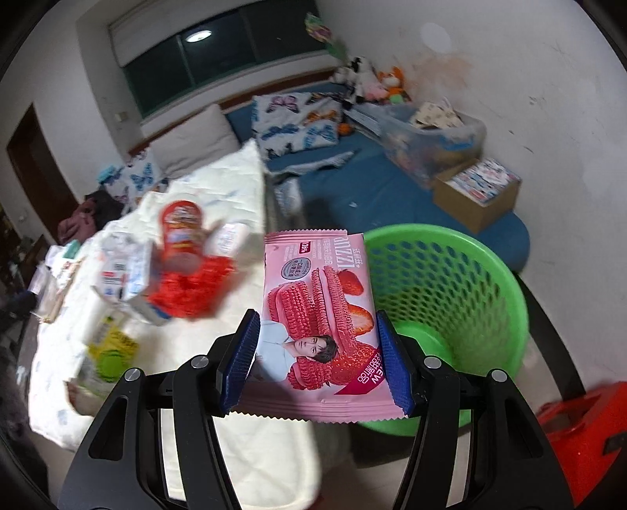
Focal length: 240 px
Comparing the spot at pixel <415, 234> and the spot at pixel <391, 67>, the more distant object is the spot at pixel <391, 67>.
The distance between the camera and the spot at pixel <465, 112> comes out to 70.5 cm.
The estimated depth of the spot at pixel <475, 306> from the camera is 29.7 cm.
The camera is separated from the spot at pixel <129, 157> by 157.2 cm.
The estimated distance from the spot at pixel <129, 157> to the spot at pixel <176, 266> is 216.5 cm.
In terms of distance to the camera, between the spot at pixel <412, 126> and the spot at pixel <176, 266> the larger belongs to the spot at pixel <412, 126>.
